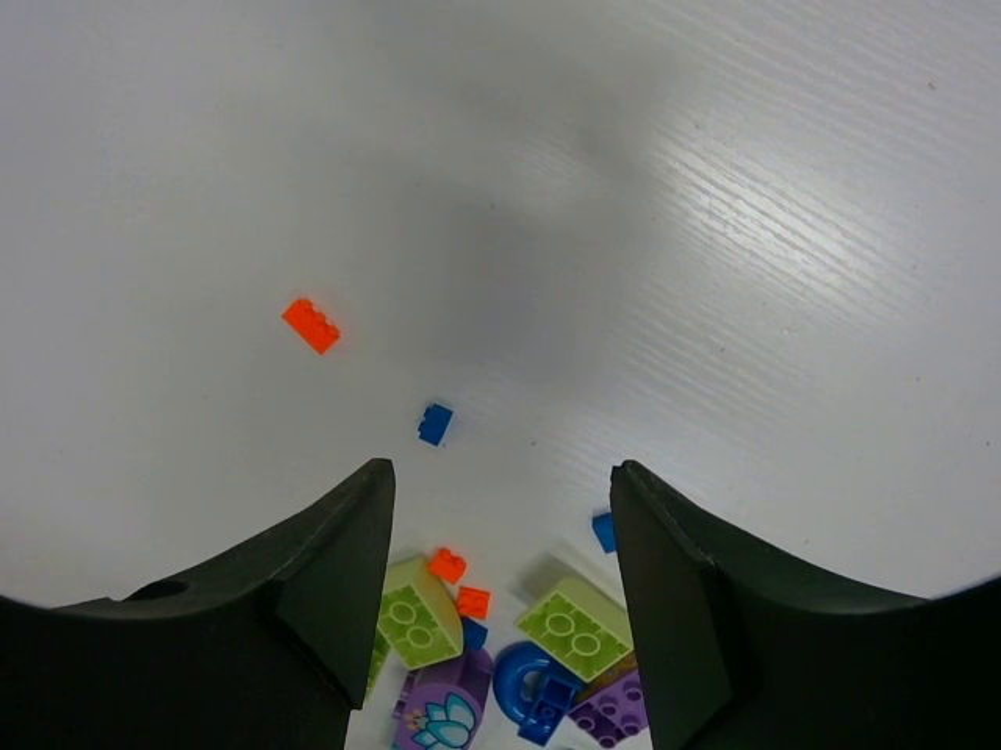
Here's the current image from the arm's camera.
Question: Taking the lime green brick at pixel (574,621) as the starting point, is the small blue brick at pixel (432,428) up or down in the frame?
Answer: up

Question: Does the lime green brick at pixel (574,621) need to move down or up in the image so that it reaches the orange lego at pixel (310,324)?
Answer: up

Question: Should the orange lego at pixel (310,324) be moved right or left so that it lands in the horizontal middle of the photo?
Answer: right

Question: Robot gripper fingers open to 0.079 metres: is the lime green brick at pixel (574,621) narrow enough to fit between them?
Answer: Yep.

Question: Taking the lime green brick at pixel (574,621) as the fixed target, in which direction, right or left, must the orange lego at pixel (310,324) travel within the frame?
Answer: right

